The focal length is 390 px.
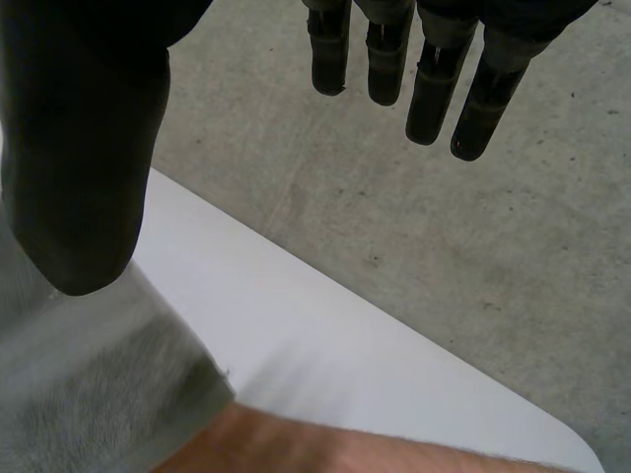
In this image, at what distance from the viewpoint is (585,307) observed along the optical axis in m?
0.60

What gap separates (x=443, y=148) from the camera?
2.065 feet

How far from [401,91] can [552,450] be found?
0.58 metres

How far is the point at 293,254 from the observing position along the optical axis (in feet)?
2.46

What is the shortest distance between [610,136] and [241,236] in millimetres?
600

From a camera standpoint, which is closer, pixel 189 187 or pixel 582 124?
pixel 582 124

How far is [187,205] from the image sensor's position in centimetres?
73.3

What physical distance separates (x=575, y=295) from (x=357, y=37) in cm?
54.3

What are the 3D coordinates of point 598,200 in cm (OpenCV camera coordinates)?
(42.4, -4.8, 56.9)

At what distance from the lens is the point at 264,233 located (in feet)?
2.51

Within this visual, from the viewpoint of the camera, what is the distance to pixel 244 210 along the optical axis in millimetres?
774

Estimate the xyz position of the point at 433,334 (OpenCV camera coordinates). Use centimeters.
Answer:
(21.4, 17.9, 68.4)

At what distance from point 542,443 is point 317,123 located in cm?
60.6

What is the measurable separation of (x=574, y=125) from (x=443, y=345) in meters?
0.40

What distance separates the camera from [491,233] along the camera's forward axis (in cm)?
62.7

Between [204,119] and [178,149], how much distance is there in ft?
0.28

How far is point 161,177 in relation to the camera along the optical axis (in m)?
0.80

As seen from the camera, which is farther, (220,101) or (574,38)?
(220,101)

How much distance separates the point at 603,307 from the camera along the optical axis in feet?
1.94

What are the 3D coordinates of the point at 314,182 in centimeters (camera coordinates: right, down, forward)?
(0.4, -9.3, 71.6)
